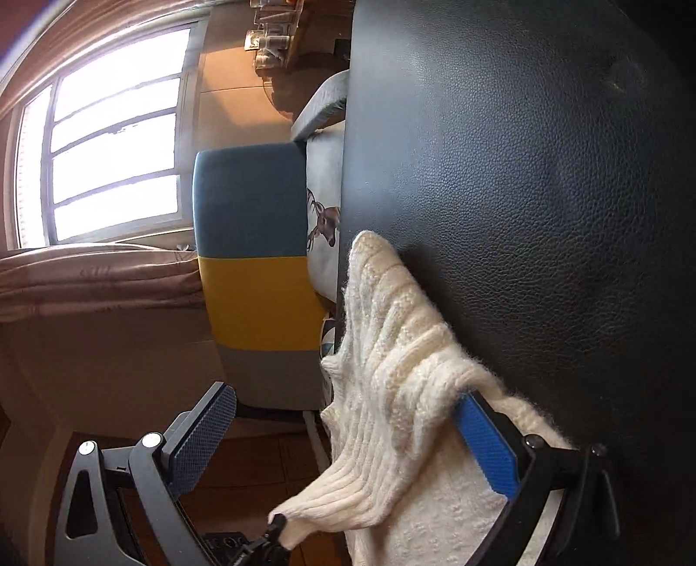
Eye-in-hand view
Q: Distance of the spot at (134,342) from the lens in m? Reply in plain English.
A: Around 1.066 meters.
Q: Distance of the spot at (443,119) from the lens in m? Reply in plain English.
A: Around 0.115 meters.
Q: Distance of the spot at (446,183) from the lens in m? Reply in plain English.
A: Around 0.127 meters.
Q: Distance of the spot at (344,224) from the lens in m? Reply in plain English.
A: Around 0.310 meters.
Q: Distance of the spot at (225,336) from the lens in m? Reply in plain English.
A: Around 0.998 meters.
